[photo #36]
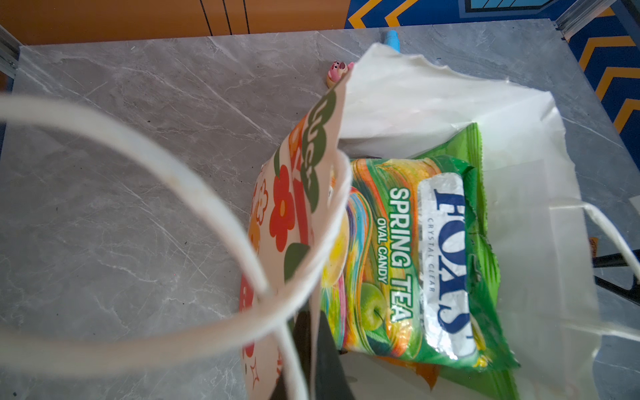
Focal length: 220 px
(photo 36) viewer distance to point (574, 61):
20.4 in
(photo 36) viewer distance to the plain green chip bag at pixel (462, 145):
7.2 in
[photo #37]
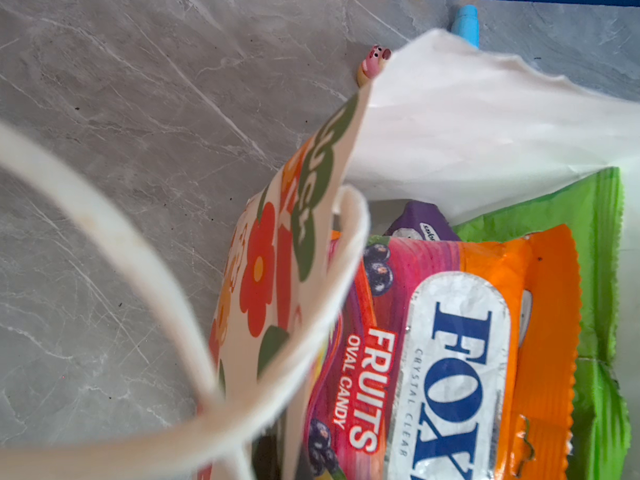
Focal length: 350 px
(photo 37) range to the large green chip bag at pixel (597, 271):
6.6 in
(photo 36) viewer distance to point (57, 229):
12.3 in
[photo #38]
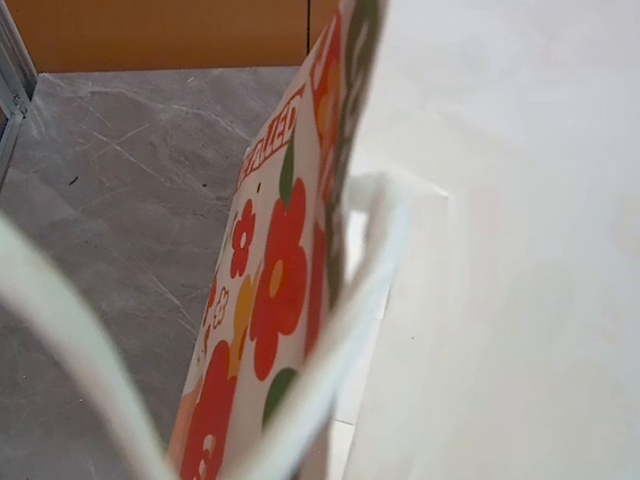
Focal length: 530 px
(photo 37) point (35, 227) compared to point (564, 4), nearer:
Point (35, 227)
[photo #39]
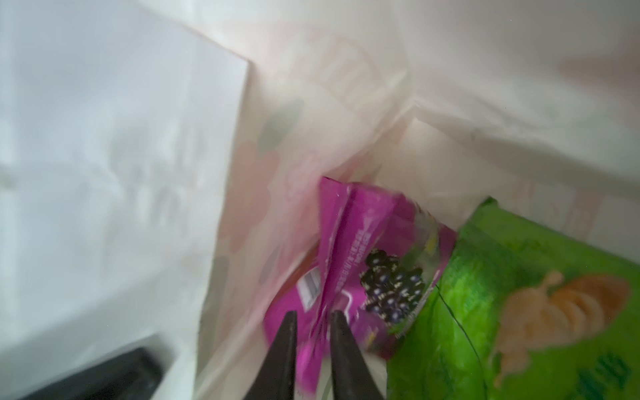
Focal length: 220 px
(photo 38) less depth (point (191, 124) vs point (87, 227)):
Point (87, 227)
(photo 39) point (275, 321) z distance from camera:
6.4 in
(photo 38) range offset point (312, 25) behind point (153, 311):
6.4 in
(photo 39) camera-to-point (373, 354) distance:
5.6 in
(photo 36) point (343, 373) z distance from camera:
2.5 in
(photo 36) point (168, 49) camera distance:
16.1 in
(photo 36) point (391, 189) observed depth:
5.2 in
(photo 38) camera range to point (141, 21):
22.5 in
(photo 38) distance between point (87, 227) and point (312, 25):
12.4 in
